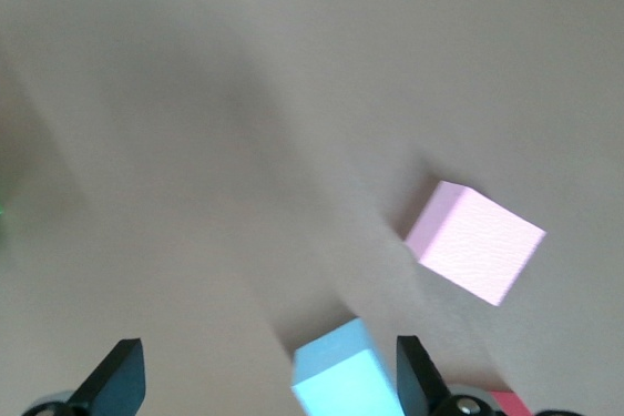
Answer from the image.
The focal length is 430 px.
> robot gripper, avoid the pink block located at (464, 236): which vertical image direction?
down
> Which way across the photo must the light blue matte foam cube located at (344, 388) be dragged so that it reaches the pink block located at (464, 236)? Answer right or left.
right
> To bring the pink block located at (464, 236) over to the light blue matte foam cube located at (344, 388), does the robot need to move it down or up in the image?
down
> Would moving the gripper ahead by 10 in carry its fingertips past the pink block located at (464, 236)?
yes
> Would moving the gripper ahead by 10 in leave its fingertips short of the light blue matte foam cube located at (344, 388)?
no
